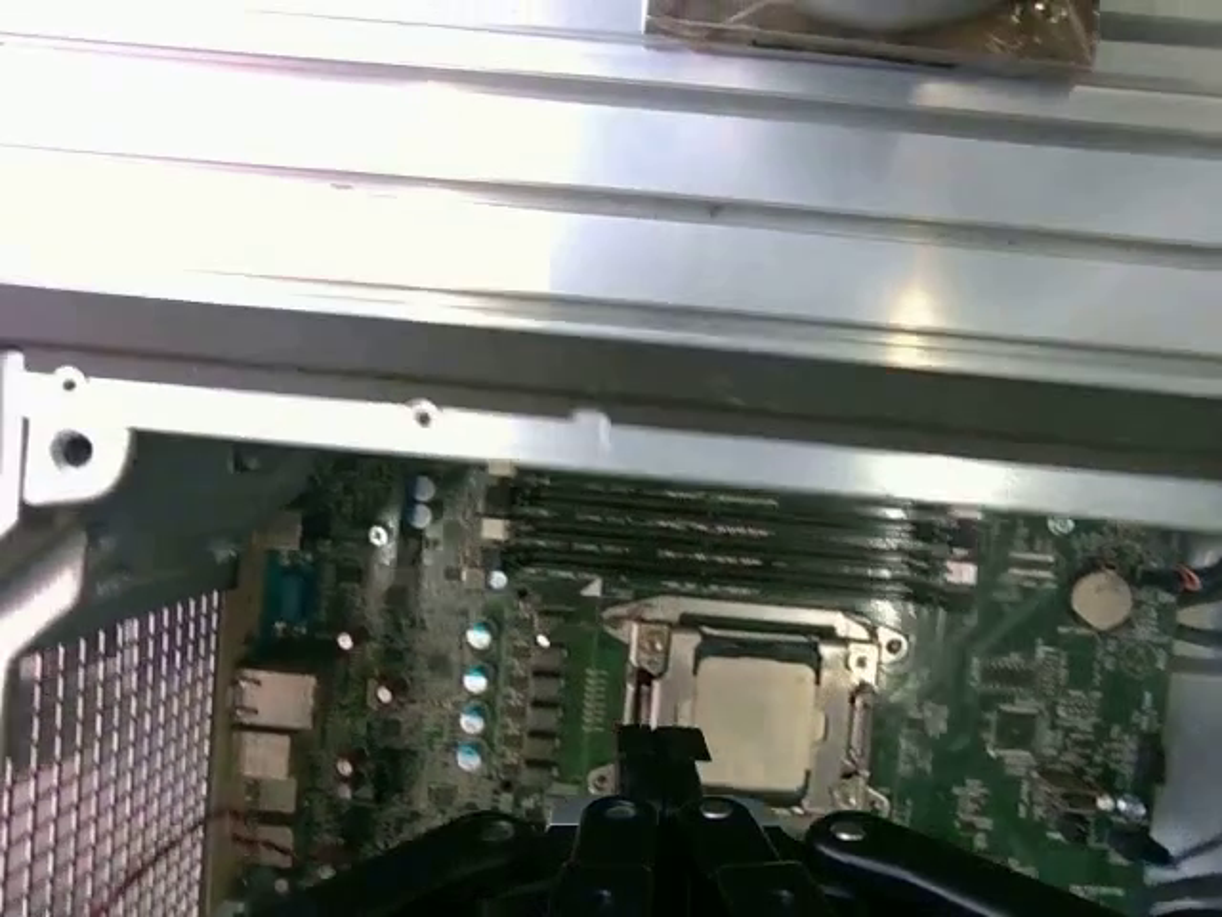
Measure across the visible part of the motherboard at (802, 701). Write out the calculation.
True size ≈ 30.9 cm
Edges: (235, 675), (1162, 719)
Size in the image = √((1162 - 235)² + (719 - 675)²) = 928 px
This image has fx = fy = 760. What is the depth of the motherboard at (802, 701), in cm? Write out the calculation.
Distance from the camera = focal length · true size / size in the image = 760 · 30.9 / 928 = 25.3 cm
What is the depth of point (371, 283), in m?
0.274
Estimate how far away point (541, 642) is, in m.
0.255
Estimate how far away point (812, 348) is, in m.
0.281
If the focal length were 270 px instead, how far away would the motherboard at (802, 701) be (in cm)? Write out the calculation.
Distance from the camera = focal length · true size / size in the image = 270 · 30.9 / 928 = 9.0 cm
